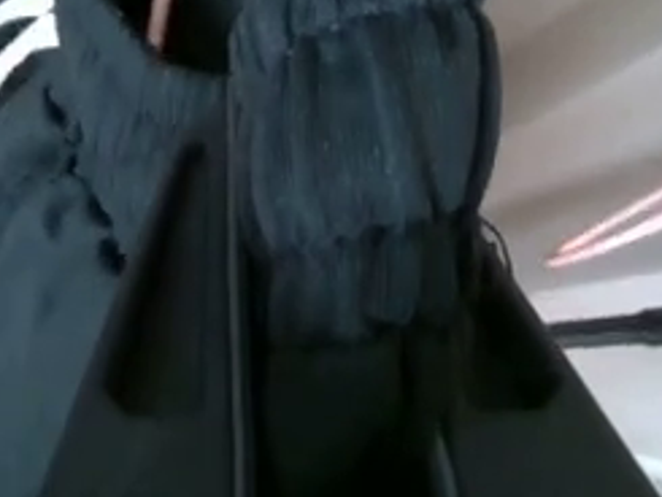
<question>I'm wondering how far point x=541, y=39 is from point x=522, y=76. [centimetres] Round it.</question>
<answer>approx. 5 centimetres</answer>
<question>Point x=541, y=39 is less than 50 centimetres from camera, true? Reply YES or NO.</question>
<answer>NO</answer>
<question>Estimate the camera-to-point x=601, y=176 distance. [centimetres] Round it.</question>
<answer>approx. 99 centimetres</answer>
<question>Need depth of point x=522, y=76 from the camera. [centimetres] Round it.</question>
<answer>approx. 96 centimetres</answer>
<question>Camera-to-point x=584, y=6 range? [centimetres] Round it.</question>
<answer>approx. 87 centimetres</answer>
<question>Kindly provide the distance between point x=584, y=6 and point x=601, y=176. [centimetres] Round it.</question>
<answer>approx. 20 centimetres</answer>
